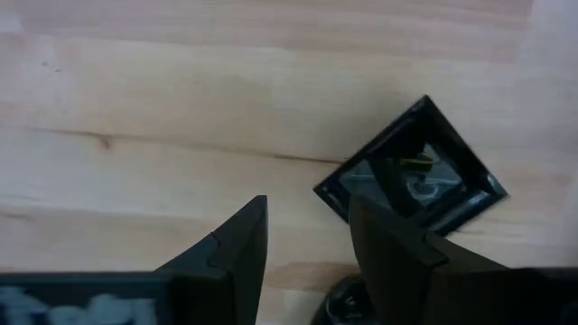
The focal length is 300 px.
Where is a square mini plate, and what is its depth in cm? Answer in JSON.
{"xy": [416, 171], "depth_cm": 13.3}
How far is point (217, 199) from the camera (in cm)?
15.8
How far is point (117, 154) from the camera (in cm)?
15.3
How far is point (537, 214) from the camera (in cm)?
14.7
